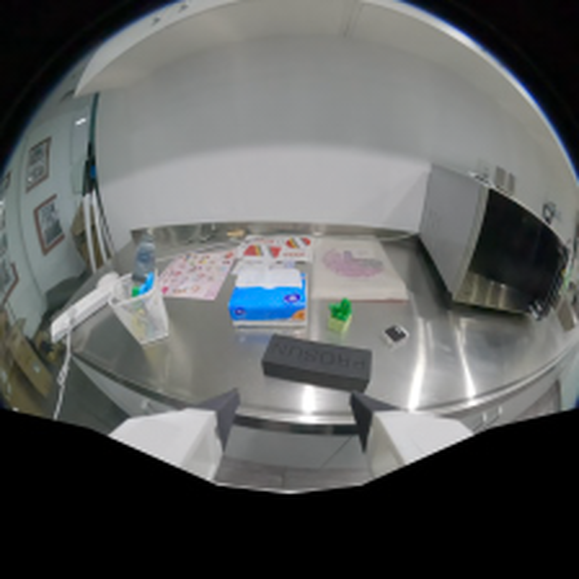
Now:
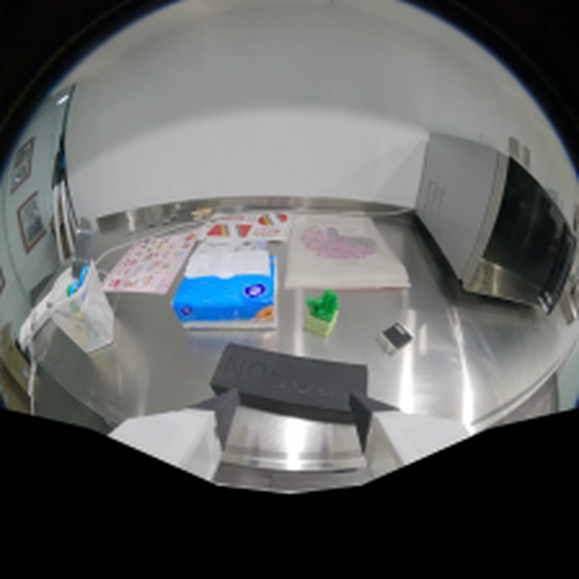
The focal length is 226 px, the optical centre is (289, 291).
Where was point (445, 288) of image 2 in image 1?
[440, 300]
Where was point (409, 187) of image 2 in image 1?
[413, 214]
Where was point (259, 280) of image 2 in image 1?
[295, 290]
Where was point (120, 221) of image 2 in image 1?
[155, 235]
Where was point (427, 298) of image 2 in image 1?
[423, 307]
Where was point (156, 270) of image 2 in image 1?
[202, 280]
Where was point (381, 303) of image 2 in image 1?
[385, 311]
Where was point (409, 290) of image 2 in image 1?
[408, 302]
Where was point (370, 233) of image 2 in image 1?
[379, 255]
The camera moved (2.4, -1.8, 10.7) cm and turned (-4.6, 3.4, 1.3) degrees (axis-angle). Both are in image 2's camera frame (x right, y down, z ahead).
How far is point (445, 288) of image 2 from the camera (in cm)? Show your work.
Match in image 1: (440, 300)
Lens distortion: too large to triangulate
Depth by eye: about 36.4 cm
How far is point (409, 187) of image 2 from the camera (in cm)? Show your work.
Match in image 1: (413, 214)
Lens distortion: too large to triangulate
Depth by eye: about 53.1 cm
